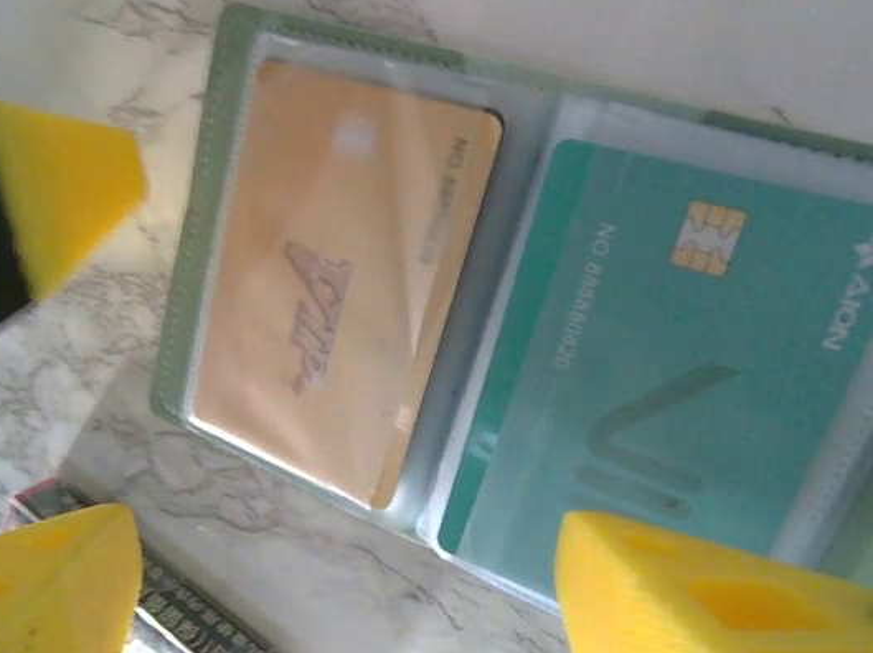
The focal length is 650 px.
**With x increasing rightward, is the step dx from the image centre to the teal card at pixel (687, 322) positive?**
yes

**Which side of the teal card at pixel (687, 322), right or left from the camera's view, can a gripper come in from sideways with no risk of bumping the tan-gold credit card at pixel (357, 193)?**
right

